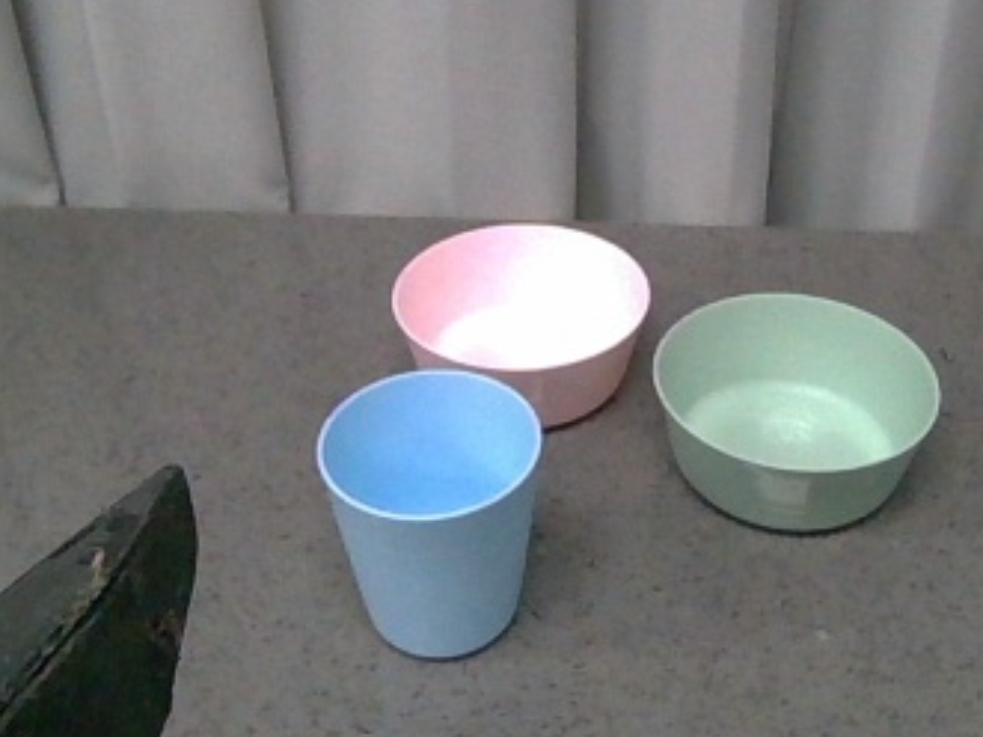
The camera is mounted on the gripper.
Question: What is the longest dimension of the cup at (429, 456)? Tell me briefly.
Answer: The overall length of the cup at (429, 456) works out to 4.0 inches.

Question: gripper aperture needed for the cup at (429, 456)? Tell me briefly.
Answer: The cup at (429, 456) measures 2.7 inches across.

